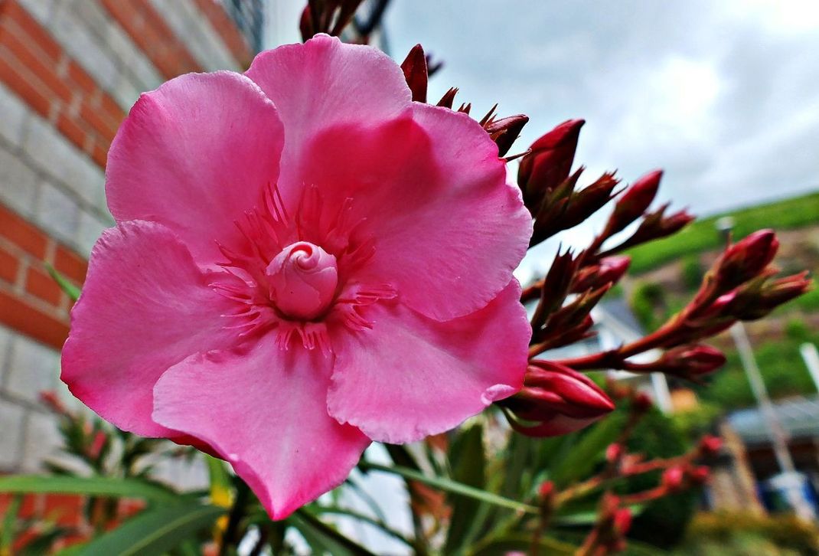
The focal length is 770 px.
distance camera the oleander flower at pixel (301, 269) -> 0.088 m.
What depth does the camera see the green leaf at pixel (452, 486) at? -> 0.129 m.
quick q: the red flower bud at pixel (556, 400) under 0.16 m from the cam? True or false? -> True.
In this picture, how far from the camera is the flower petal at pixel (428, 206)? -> 0.088 m.
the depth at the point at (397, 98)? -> 0.084 m.
